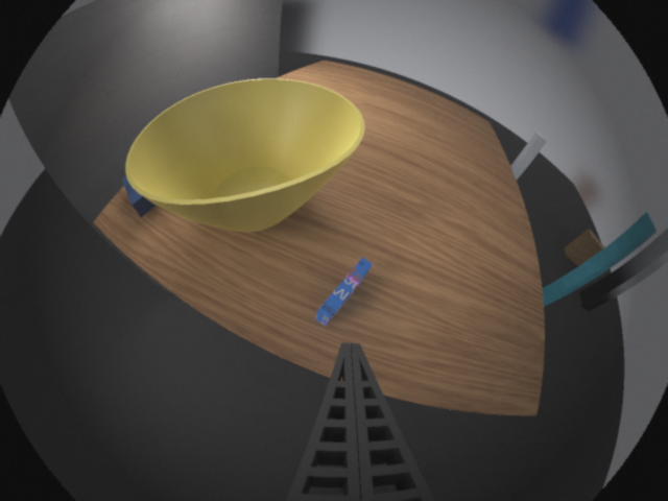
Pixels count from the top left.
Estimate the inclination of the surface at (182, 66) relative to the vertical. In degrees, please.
0
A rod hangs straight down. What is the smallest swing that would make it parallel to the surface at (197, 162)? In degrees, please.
30
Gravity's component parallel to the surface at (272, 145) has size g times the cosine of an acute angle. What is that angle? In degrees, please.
31
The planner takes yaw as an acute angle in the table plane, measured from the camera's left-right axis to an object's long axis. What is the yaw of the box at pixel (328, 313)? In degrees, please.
52
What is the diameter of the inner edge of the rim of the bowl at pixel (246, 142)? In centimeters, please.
23.4
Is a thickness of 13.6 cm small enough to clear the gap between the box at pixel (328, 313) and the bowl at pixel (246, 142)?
nope
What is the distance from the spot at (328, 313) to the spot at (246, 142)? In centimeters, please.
26.1
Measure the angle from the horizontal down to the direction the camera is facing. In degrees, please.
59
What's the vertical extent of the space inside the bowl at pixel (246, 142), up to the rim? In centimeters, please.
11.7
